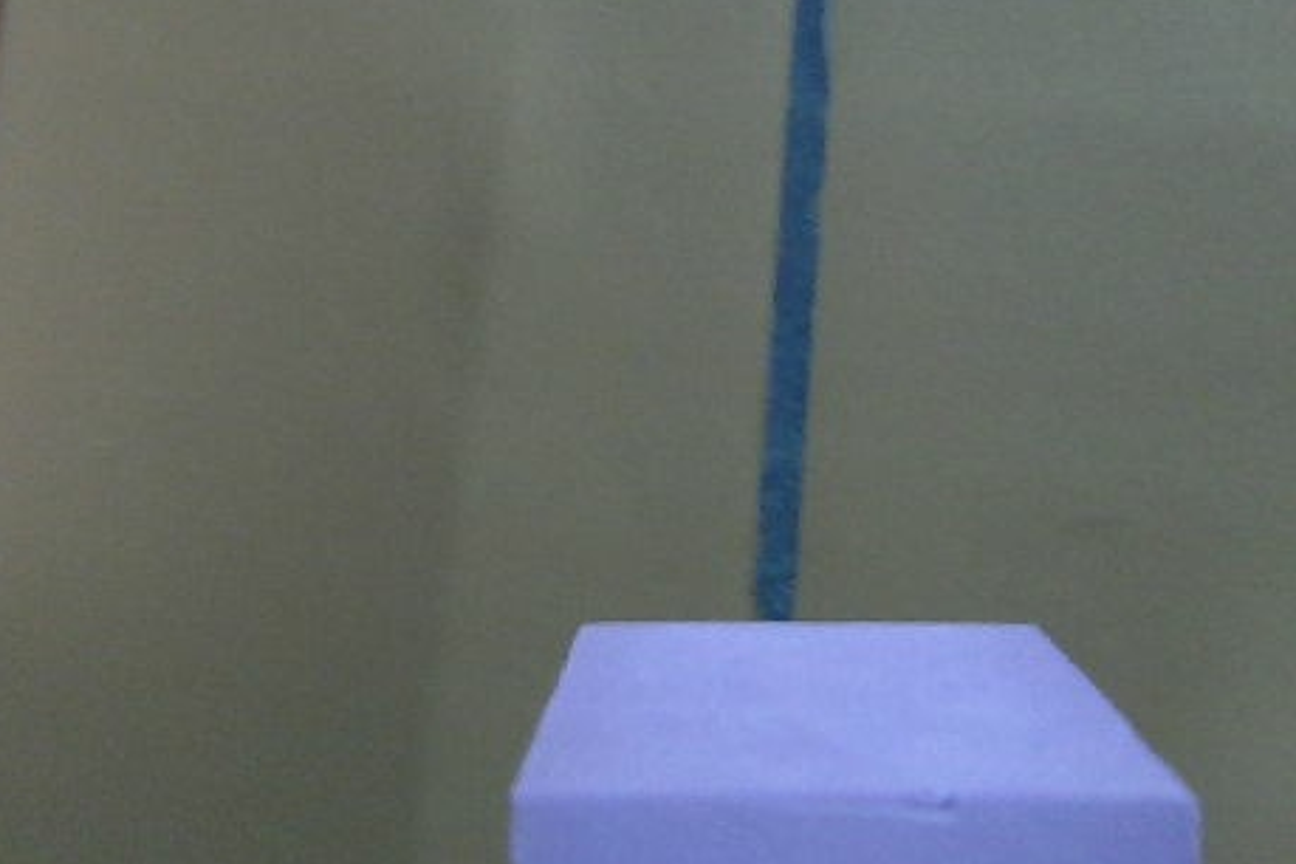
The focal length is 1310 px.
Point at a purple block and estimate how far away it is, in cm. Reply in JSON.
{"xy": [854, 800], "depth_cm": 9.9}
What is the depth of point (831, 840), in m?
0.10
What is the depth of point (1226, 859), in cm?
28.4
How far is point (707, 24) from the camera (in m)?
0.31
